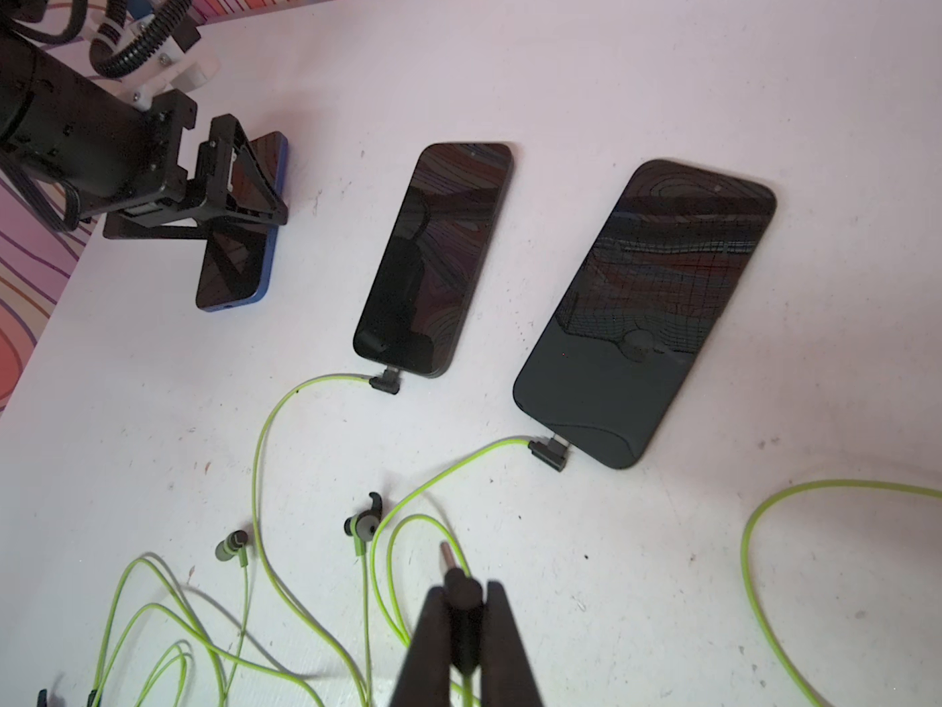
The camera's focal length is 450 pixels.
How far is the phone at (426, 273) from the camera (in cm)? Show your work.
True size ~ 15.0 cm
Endpoints: (396, 367), (469, 143)
Size in the image = sqrt((469 - 396)**2 + (367 - 143)**2) = 236 px
Distance = focal length * true size / size in the image = 450 * 15.0 / 236 = 28.6 cm
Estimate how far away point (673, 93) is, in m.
0.268
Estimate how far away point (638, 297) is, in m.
0.232
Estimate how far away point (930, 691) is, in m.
0.157
